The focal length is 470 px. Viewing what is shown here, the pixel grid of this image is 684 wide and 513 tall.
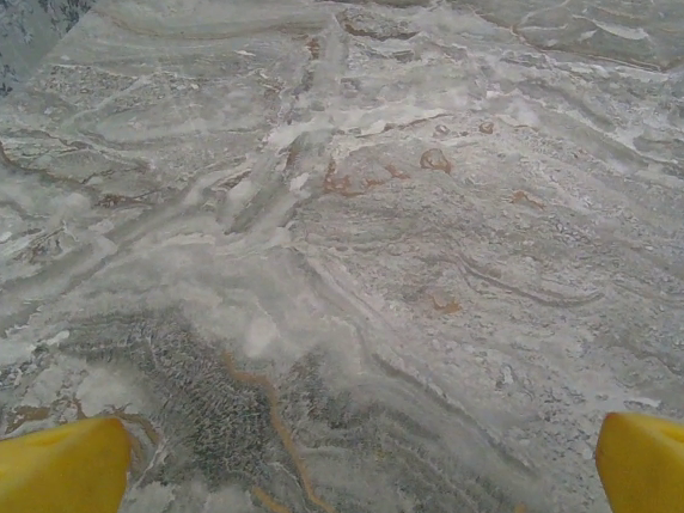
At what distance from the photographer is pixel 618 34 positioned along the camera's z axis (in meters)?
0.263

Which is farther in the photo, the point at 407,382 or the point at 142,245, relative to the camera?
the point at 142,245

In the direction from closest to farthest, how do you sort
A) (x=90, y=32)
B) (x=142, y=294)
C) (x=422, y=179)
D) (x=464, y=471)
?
1. (x=464, y=471)
2. (x=142, y=294)
3. (x=422, y=179)
4. (x=90, y=32)

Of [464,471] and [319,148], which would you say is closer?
[464,471]

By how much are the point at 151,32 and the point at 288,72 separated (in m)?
0.104

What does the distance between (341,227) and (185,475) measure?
103mm

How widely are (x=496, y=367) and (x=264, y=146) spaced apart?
14.3 cm

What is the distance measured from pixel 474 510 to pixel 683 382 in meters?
0.079

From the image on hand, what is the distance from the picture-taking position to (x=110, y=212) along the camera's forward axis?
0.668 feet

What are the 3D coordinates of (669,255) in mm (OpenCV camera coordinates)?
(123, -1, 171)

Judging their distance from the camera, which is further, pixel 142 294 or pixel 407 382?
pixel 142 294

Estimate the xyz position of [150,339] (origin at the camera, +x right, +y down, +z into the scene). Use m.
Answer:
(-0.067, 0.029, 0.165)

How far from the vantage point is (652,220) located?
18.2 cm

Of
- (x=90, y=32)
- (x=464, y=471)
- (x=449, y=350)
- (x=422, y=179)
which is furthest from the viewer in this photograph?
(x=90, y=32)

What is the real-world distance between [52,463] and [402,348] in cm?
10.6

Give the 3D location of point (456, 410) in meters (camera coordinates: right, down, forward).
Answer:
(0.035, 0.048, 0.143)

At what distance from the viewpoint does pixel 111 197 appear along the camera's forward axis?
0.209 m

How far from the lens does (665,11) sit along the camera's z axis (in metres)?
0.274

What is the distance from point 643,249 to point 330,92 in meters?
0.162

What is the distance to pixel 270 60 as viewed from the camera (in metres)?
0.267

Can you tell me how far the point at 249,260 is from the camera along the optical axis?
0.183 m

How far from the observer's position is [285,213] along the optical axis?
197mm

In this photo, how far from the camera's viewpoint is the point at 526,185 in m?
0.197
